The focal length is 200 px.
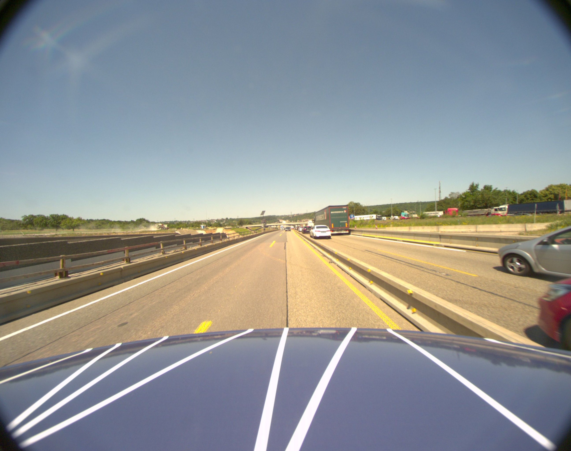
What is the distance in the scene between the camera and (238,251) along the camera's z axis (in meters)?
13.8

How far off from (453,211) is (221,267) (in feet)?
259

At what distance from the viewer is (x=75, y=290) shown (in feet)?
16.4

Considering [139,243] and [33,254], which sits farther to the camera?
[139,243]

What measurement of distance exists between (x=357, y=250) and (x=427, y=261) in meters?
4.00

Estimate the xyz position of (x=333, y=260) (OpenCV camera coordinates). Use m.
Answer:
(1.87, 1.32, 7.98)

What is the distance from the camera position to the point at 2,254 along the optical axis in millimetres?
24646

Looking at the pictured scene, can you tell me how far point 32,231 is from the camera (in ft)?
257

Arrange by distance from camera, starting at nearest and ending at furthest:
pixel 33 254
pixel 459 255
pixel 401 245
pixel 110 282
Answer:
1. pixel 110 282
2. pixel 459 255
3. pixel 401 245
4. pixel 33 254

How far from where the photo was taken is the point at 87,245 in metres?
34.9

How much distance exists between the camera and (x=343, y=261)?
6.49 metres

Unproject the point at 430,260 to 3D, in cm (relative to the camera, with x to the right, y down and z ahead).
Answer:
(596, 137, 831)

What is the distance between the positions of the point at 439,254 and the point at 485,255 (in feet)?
5.40

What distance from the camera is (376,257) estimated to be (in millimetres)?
9483

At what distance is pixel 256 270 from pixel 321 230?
1342 centimetres

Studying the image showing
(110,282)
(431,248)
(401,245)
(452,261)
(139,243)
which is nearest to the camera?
(110,282)

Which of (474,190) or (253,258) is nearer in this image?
(253,258)

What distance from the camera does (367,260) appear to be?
28.5 ft

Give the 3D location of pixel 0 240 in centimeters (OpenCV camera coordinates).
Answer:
(-8243, 362, 5786)

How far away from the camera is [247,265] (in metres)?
8.63

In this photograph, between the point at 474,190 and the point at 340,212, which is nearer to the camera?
the point at 340,212

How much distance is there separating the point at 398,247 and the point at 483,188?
94742 millimetres

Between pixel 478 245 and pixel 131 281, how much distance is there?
14321 mm
